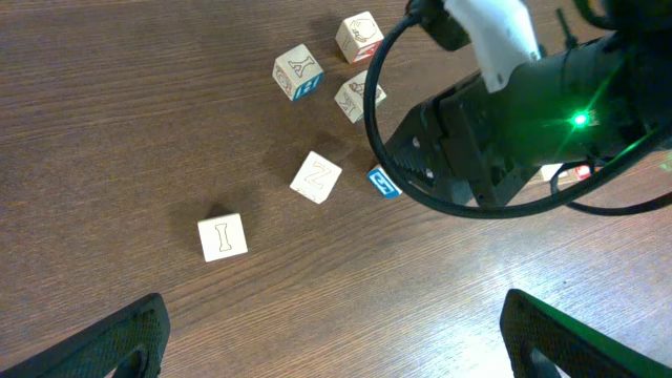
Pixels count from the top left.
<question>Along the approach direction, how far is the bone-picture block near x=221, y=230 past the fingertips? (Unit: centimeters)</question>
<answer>14.0</answer>
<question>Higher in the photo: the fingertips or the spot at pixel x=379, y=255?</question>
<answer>the spot at pixel x=379, y=255</answer>
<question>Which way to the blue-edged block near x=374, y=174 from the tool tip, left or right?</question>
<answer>right</answer>
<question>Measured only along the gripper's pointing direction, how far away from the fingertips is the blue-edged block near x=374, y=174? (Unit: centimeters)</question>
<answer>21.0</answer>
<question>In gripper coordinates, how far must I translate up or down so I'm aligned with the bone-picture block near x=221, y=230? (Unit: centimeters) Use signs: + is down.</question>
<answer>6.4</answer>
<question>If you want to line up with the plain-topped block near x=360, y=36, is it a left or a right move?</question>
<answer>right</answer>
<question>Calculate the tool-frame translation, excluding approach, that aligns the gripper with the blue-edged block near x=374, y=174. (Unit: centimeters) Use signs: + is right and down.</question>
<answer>(3.4, 5.1)</answer>
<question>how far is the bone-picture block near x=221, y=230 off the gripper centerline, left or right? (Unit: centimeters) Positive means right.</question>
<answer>-8.4</answer>
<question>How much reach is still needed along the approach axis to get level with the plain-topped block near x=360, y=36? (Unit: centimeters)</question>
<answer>26.9</answer>
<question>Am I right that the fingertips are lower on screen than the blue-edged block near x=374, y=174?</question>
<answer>yes</answer>
